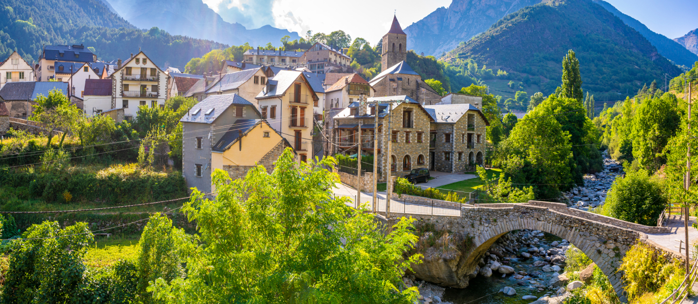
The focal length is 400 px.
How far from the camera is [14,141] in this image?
34062mm

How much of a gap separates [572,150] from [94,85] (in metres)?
60.6

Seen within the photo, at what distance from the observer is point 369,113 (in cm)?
3962

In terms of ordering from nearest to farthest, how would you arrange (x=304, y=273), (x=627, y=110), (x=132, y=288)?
(x=304, y=273), (x=132, y=288), (x=627, y=110)

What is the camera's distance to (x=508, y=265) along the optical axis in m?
26.9

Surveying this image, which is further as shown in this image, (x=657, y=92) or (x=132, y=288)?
(x=657, y=92)

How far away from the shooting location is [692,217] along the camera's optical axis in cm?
2100

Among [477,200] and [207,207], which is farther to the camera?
[477,200]

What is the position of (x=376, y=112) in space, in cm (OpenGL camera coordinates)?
(149, 215, -2178)

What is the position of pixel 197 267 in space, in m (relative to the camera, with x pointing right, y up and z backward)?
(-3.75, -2.86, -9.84)

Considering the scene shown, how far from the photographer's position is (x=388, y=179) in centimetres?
2286

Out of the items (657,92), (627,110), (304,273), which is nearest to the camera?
(304,273)

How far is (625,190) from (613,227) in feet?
21.8

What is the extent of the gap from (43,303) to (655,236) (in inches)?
1004

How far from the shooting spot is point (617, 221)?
795 inches

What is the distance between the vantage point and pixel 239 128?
31188mm

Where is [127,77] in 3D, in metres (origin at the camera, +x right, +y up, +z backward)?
(-27.24, 9.18, -48.78)

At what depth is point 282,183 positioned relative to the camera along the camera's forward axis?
32.9 feet

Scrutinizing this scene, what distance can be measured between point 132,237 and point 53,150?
13.0m

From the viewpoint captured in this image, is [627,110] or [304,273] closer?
[304,273]

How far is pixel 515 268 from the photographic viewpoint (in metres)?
26.2

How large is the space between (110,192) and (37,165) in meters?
6.71

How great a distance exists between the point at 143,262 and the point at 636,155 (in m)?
45.0
